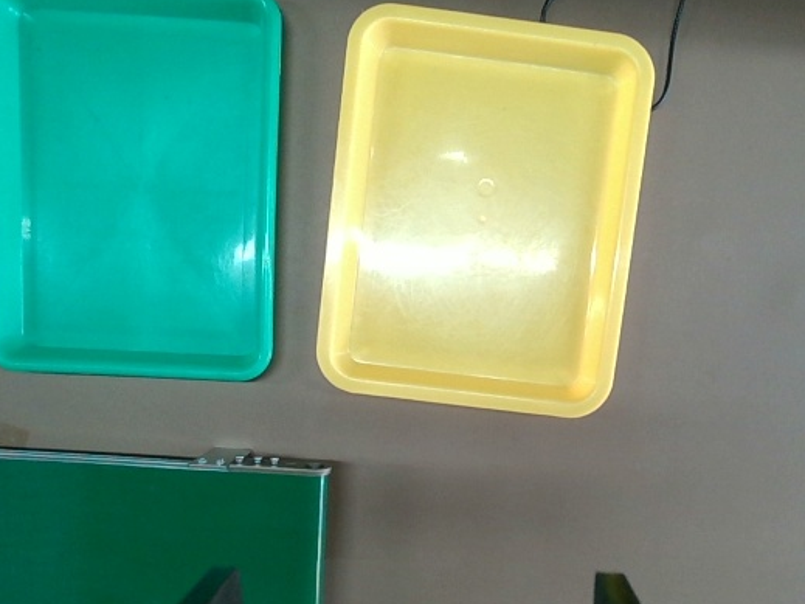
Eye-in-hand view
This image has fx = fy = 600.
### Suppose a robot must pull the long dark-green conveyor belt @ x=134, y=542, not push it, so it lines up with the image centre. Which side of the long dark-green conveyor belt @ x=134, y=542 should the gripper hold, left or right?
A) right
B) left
A

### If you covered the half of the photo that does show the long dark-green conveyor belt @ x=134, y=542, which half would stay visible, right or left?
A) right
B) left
A

